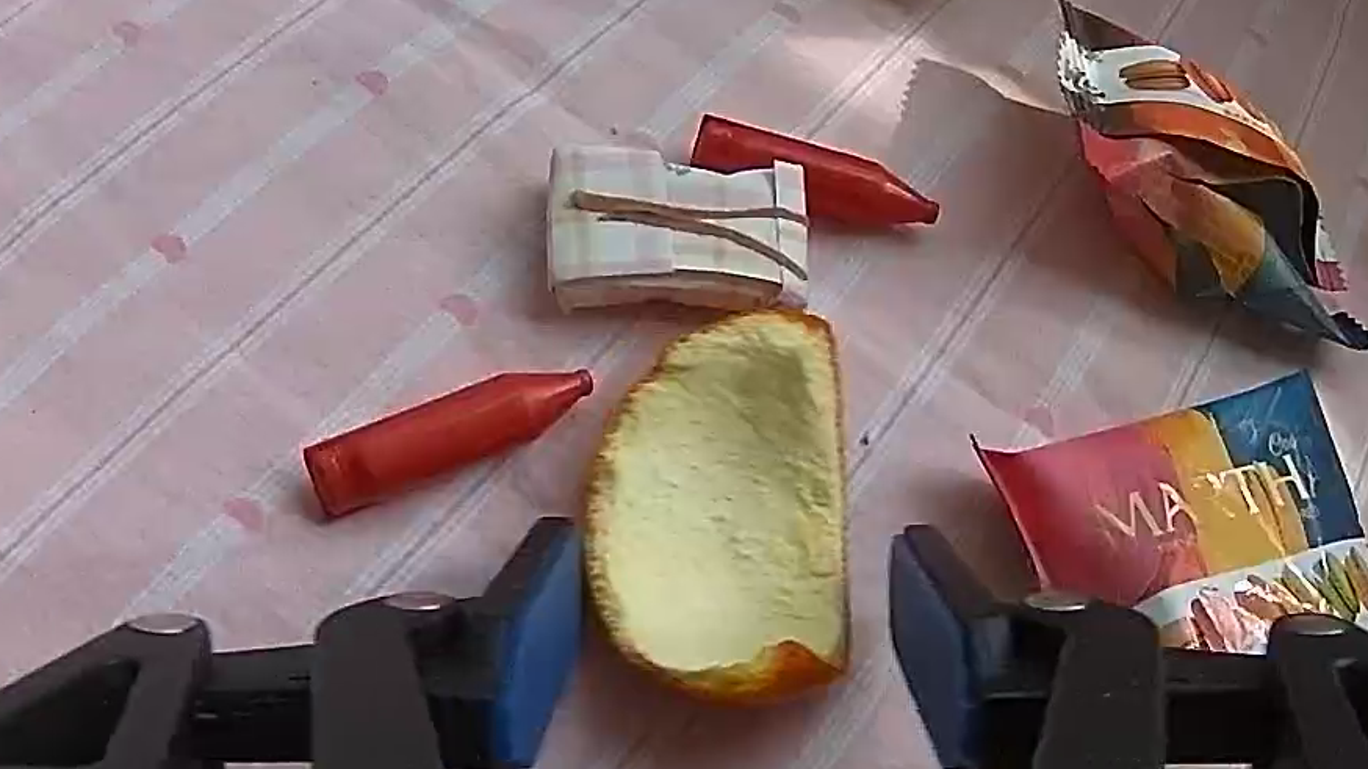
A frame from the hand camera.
quick one: does the small folded packet move right or left to get to the macaron wrapper? Right.
In the robot's view, is the orange peel narrower than 20 millimeters? No.
Up or down: where is the macaron wrapper in the image relative to the small folded packet? Down.
As the image shows it, is the orange peel left or right of the macaron wrapper? Left.
